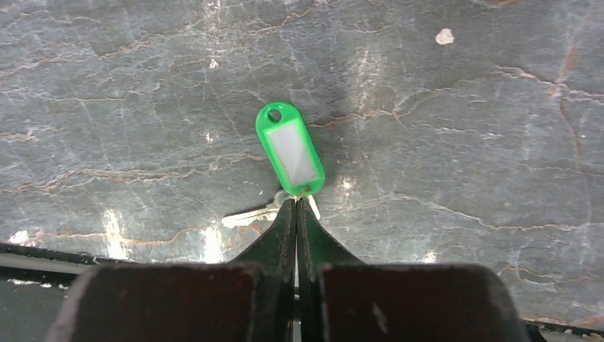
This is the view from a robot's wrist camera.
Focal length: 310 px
What depth would a depth sensor at the camera report for pixel [557, 234] in millimetres?
Answer: 165 millimetres.
what is distance between pixel [122, 37] and pixel [537, 300]
Report lengths in millimetres.
Answer: 266 millimetres.
What is the range offset of pixel [573, 320] behind pixel [122, 37] in millimetres?
Answer: 62 millimetres.
In this picture, how far from the camera is pixel [541, 295] in millimetres?
Answer: 185 millimetres.
Is pixel [424, 165] in front of pixel [537, 300], as seen from the camera? Write 1 for yes and 0 for no.
Answer: 1
